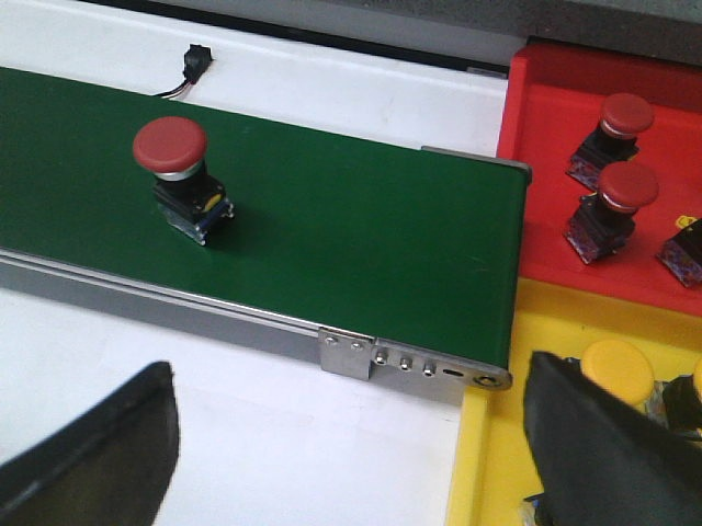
Q1. will need to grip the red button at <171, 143>, how wide is it
Measure in cm. Number only.
A1. 3.9

Q2. which of the red tray at <559, 82> and the yellow tray at <559, 320> does the camera see from farther away
A2. red tray

Q3. What's the length of the vector from the yellow tray at <559, 320> to the yellow button at <612, 362>? Measure in cm. Number only.
A3. 9.4

